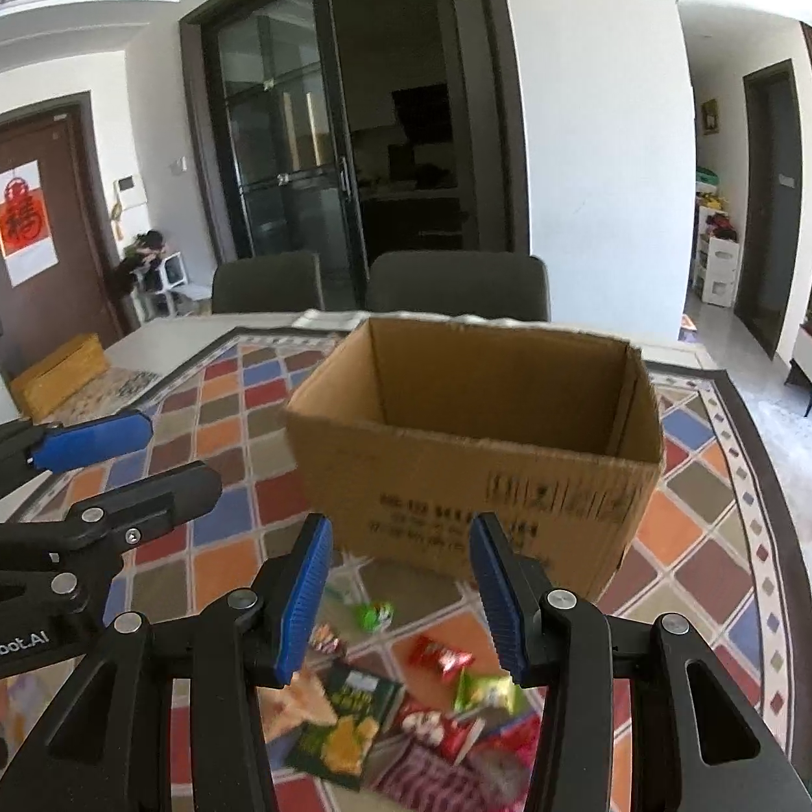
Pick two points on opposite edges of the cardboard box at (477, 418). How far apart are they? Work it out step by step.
True size ≈ 19.4 cm
Edge pixels: (452, 574), (493, 326)
Size in pixels = √((493 - 452)² + (574 - 326)²) = 251 px
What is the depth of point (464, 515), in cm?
23.2
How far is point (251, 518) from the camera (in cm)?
36.8
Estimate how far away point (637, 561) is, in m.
0.27
